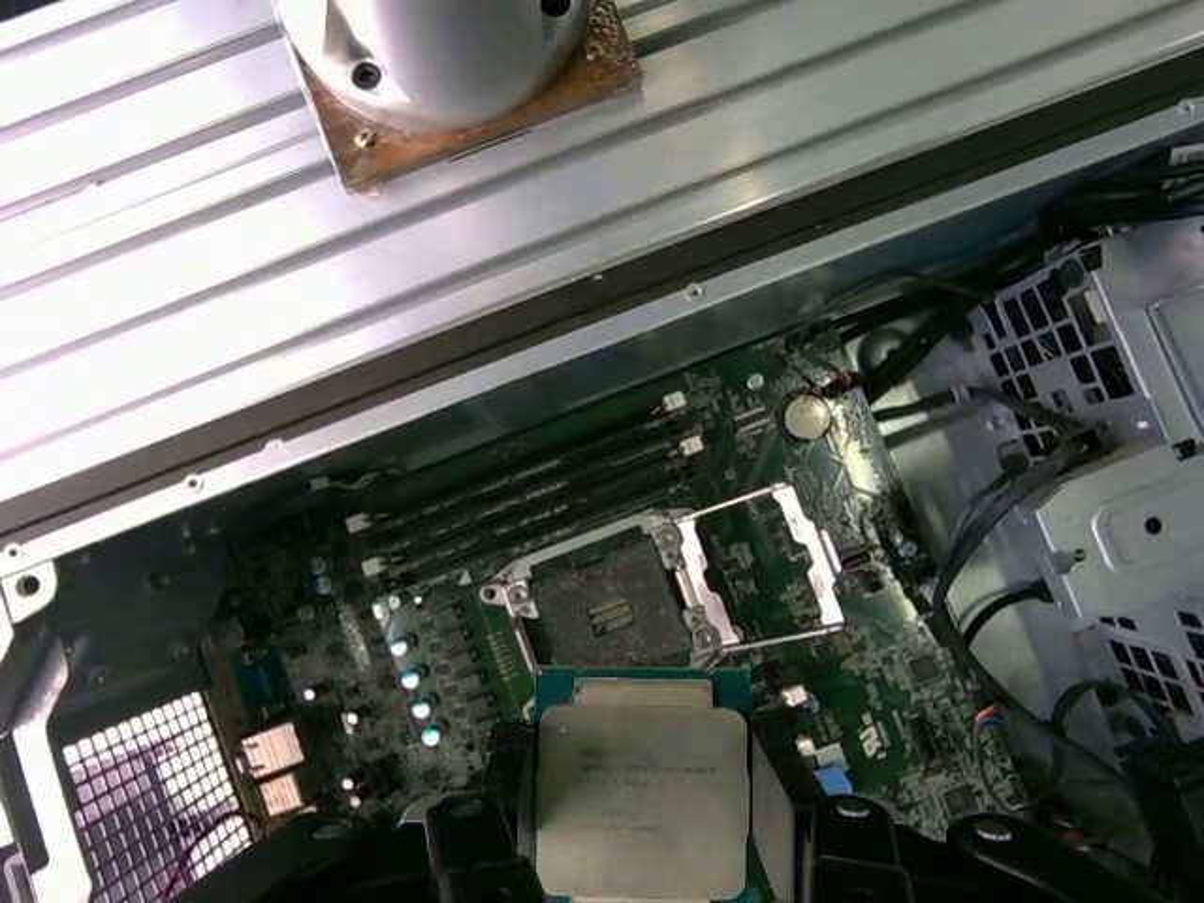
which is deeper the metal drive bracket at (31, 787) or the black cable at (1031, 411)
The black cable.

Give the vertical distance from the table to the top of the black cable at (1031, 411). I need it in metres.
About 0.058 m.

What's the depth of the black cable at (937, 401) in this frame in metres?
About 0.353 m.

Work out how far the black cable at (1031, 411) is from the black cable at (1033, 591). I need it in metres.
About 0.082 m.

